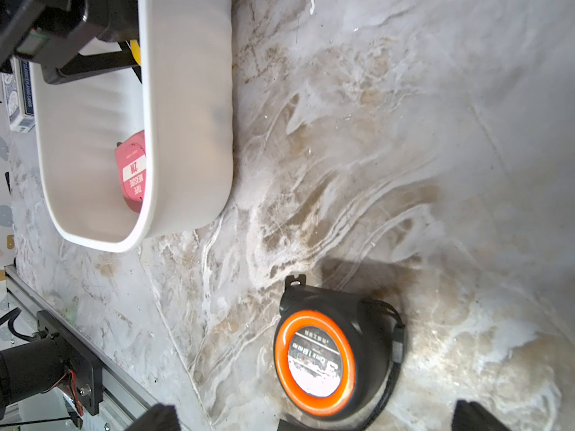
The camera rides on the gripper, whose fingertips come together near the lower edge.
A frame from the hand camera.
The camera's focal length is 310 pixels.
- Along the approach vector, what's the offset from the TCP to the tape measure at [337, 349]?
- Along the gripper's pointing direction, the tape measure at [337, 349] lies ahead of the fingertips by 3.8 cm.
